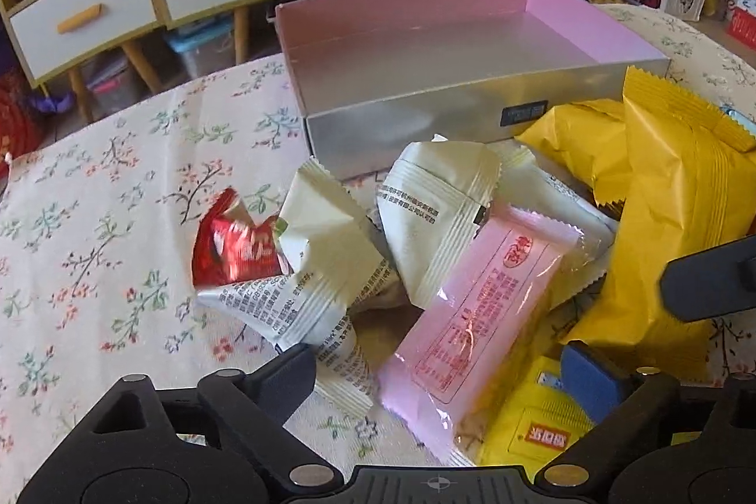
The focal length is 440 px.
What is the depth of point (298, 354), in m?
0.122
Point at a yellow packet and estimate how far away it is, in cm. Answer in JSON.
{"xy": [699, 166], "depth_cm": 12.1}
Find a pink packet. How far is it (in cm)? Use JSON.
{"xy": [450, 374], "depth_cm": 14.2}
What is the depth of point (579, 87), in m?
0.241
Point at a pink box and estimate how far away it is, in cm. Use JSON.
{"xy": [398, 64], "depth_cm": 31.2}
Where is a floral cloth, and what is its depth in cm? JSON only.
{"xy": [82, 282], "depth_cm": 18.9}
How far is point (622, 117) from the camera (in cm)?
19.9
